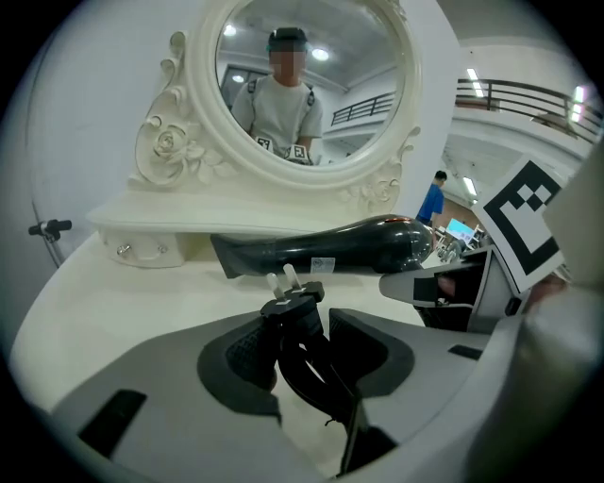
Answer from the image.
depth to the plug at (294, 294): 96 mm
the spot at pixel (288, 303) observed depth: 88 mm
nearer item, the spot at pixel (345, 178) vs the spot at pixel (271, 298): the spot at pixel (271, 298)
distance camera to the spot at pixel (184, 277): 184 mm
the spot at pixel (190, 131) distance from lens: 172 mm
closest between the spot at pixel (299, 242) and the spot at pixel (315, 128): the spot at pixel (299, 242)
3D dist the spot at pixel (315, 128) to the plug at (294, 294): 910 mm
